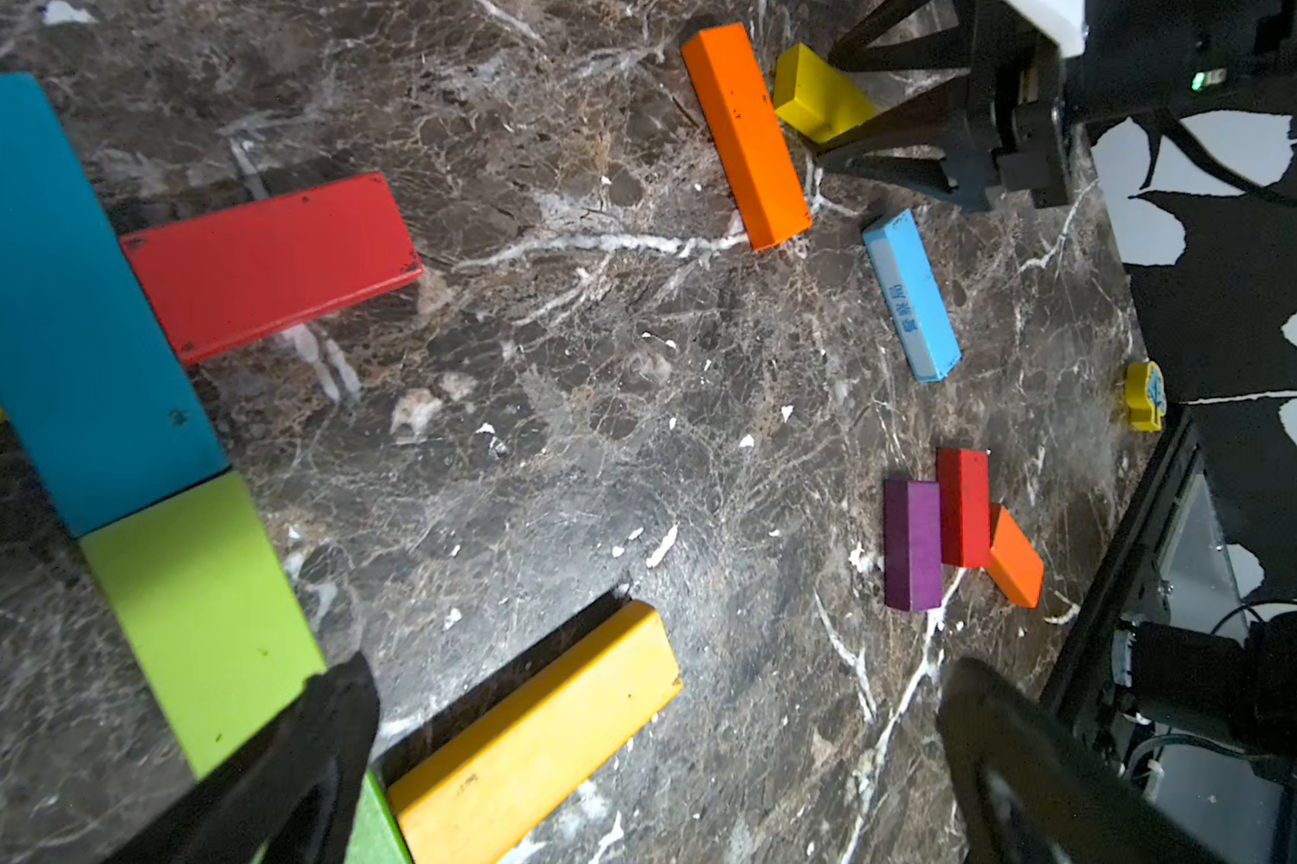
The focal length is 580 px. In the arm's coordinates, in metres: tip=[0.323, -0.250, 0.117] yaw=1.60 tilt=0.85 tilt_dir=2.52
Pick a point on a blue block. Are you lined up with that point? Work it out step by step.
Blue block: at (898, 257)
Where the gripper would land if lowered vertically: (462, 584)
Error right in the image ≈ 0.216 m
Error up in the image ≈ 0.133 m
Image right, in the arm's axes = (cos(yaw), sin(yaw)) = (cos(1.60), sin(1.60)) = (-0.029, 1.000)
Image up, in the arm's axes = (-sin(yaw), cos(yaw)) = (-1.000, -0.029)
Move = error right · image right + error up · image up = 0.216 · (-0.029, 1.000) + 0.133 · (-1.000, -0.029) = (-0.139, 0.212) m
Target = tip + move = (0.323, -0.250) + (-0.139, 0.212) = (0.184, -0.038) m
Length of the move = √((-0.139)² + 0.212²) = 0.254 m
Lined up (within 0.02 m)? 0.254 ≥ 0.02, so no
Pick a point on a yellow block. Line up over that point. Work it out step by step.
Yellow block: at (509, 769)
Where the gripper would land if lowered vertically: (462, 584)
Error right in the image ≈ 0.012 m
Error up in the image ≈ -0.046 m
Image right, in the arm's axes = (cos(yaw), sin(yaw)) = (cos(1.60), sin(1.60)) = (-0.029, 1.000)
Image up, in the arm's axes = (-sin(yaw), cos(yaw)) = (-1.000, -0.029)
Move = error right · image right + error up · image up = 0.012 · (-0.029, 1.000) + (-0.046) · (-1.000, -0.029) = (0.046, 0.013) m
Target = tip + move = (0.323, -0.250) + (0.046, 0.013) = (0.369, -0.237) m
Length of the move = √(0.046² + 0.013²) = 0.048 m
Lined up before the move (within 0.02 m)? 0.048 ≥ 0.02, so no
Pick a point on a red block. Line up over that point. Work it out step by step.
Red block: at (240, 271)
Where the gripper would land if lowered vertically: (462, 584)
Error right in the image ≈ -0.063 m
Error up in the image ≈ 0.078 m
Image right, in the arm's axes = (cos(yaw), sin(yaw)) = (cos(1.60), sin(1.60)) = (-0.029, 1.000)
Image up, in the arm's axes = (-sin(yaw), cos(yaw)) = (-1.000, -0.029)
Move = error right · image right + error up · image up = -0.063 · (-0.029, 1.000) + 0.078 · (-1.000, -0.029) = (-0.076, -0.065) m
Target = tip + move = (0.323, -0.250) + (-0.076, -0.065) = (0.247, -0.315) m
Length of the move = √((-0.076)² + (-0.065)²) = 0.100 m
Lined up before the move (within 0.02 m)? 0.100 ≥ 0.02, so no
